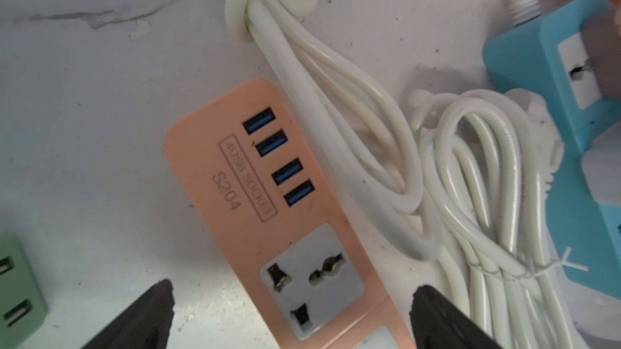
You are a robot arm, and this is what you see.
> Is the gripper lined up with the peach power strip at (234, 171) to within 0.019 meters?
nope
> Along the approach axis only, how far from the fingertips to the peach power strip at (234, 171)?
2.5 centimeters
